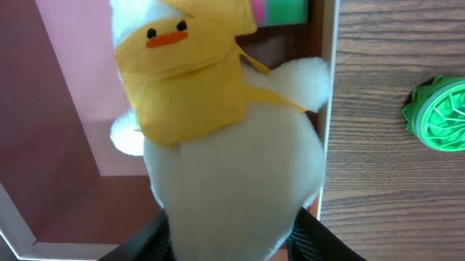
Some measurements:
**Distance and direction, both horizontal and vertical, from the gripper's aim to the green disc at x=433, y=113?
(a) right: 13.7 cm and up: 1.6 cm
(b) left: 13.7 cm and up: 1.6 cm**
a

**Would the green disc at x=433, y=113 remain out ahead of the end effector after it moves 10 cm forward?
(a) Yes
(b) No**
b

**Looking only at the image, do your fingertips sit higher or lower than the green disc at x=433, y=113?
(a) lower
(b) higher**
a

